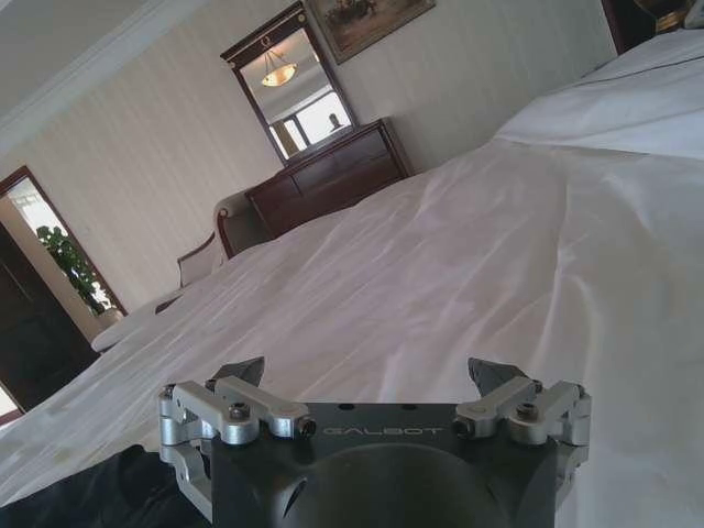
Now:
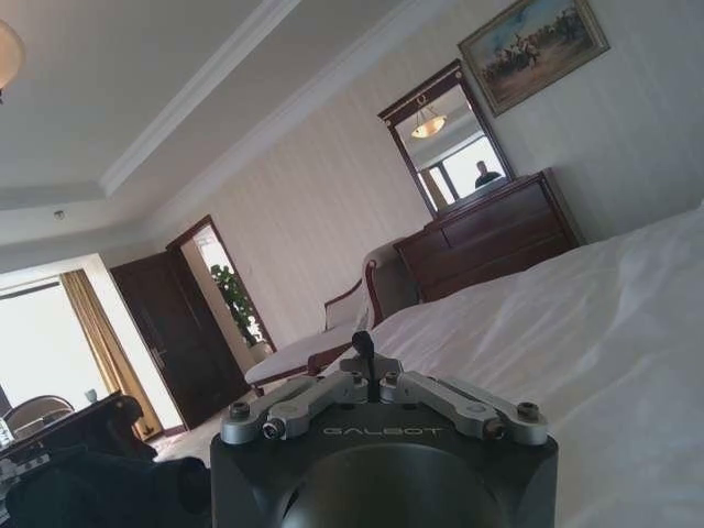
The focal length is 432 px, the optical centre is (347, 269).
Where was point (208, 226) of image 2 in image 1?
[26, 179]
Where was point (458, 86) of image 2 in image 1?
[301, 30]
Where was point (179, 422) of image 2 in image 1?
[13, 408]
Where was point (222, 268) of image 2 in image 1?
[52, 230]
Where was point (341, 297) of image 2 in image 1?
[195, 251]
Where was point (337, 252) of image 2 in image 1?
[187, 205]
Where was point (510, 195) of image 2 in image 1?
[354, 141]
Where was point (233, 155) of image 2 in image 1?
[50, 95]
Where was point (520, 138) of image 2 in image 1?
[362, 86]
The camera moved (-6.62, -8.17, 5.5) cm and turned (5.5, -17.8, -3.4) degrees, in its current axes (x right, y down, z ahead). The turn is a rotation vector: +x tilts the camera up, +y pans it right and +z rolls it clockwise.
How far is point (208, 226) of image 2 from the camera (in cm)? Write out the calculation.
Same point in image 1: (26, 179)
Lens distortion: small
With the camera's turn undone = (26, 179) rotated by (-5.5, 17.8, 3.4) degrees = (206, 220)
Shift in y = 220 - 226 = -6 px, too small to triangulate
Depth ≈ 482.6 cm
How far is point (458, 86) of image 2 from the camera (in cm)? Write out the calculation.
Same point in image 1: (301, 30)
Lens distortion: small
With the camera's turn undone = (301, 30) rotated by (-5.5, 17.8, 3.4) degrees = (449, 79)
Shift in x = 449 - 458 = -9 px, too small to triangulate
Depth ≈ 316.6 cm
